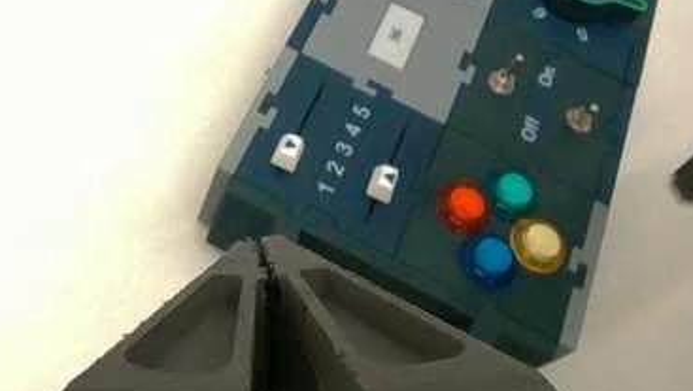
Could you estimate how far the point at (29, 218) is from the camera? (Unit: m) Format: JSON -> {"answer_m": 0.490}
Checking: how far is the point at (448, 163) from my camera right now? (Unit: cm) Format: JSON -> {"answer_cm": 50.2}
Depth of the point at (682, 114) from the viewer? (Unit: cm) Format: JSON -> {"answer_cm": 70.0}
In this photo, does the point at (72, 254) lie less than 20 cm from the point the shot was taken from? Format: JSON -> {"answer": false}
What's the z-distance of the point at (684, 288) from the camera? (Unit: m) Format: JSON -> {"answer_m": 0.624}
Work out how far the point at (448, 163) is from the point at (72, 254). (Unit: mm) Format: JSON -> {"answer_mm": 234}
